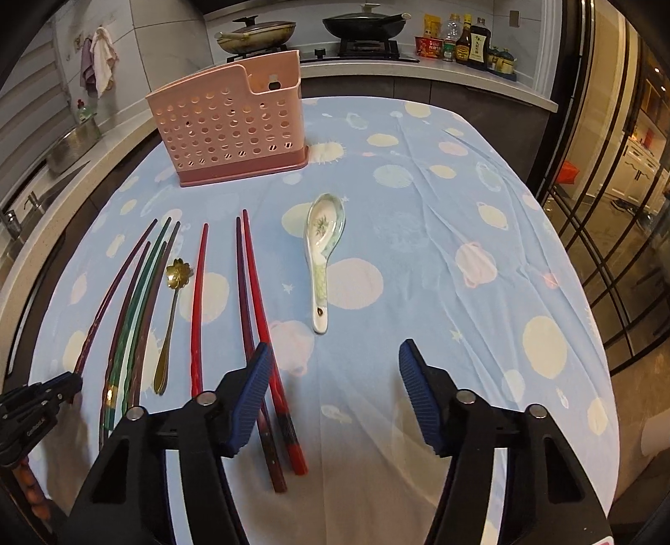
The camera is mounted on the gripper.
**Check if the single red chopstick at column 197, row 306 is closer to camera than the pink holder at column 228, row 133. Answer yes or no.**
Yes

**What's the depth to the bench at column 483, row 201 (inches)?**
9.9 in

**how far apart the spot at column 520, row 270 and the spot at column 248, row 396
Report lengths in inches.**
9.2 in

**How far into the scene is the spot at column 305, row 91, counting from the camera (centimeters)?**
66.3 cm

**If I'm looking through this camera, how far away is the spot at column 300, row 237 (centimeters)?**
22.7 cm

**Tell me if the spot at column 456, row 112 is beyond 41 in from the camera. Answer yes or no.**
No

